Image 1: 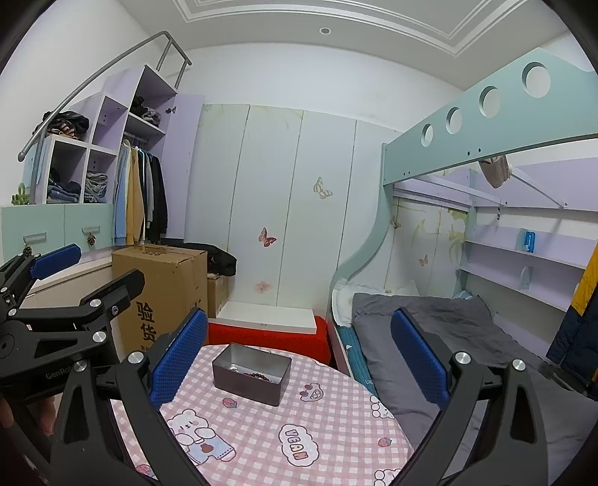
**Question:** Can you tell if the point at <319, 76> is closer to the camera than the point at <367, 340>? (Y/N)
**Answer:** N

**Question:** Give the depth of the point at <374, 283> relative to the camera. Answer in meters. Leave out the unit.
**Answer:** 1.63

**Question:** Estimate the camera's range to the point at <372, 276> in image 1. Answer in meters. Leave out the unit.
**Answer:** 1.63

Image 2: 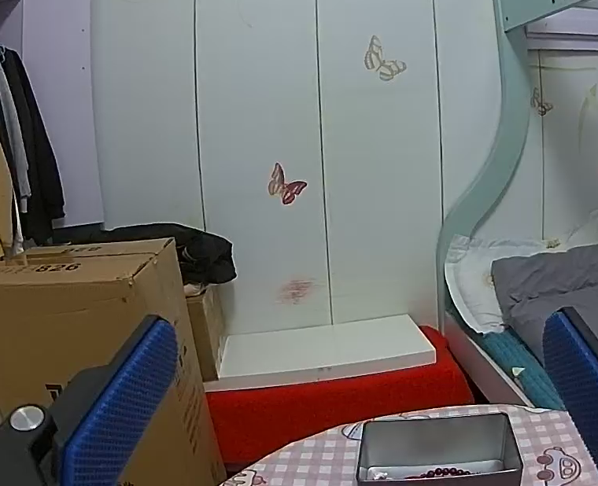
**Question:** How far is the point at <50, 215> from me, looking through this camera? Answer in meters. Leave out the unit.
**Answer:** 1.35

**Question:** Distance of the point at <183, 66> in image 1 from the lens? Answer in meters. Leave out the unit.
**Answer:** 1.28

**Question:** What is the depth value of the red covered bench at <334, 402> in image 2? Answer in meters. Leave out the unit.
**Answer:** 1.32

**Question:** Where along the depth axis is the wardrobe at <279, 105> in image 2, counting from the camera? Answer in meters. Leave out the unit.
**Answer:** 1.48

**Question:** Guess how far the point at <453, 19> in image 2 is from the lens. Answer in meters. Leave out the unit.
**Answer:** 1.43

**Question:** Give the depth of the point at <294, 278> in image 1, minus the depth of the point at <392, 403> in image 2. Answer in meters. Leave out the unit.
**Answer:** 0.30

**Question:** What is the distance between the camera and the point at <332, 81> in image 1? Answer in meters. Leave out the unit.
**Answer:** 1.45

